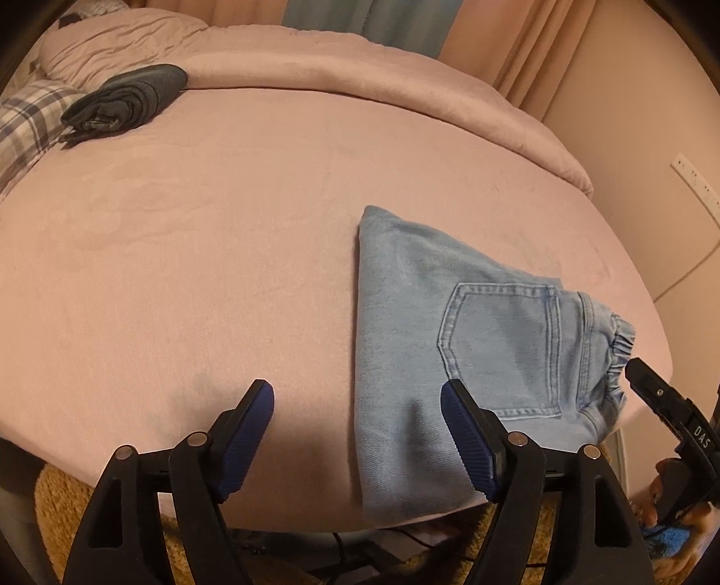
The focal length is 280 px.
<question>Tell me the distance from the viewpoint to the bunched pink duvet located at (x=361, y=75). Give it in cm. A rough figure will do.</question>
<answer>47 cm</answer>
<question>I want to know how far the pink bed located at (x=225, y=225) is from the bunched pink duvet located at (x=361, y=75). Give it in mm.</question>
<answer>500 mm</answer>
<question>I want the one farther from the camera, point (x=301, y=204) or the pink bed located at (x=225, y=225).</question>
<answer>point (x=301, y=204)</answer>
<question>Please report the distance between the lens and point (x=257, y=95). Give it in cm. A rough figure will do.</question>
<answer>43 cm</answer>
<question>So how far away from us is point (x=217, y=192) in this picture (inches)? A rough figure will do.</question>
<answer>9 in</answer>
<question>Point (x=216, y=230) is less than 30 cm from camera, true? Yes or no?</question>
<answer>yes</answer>
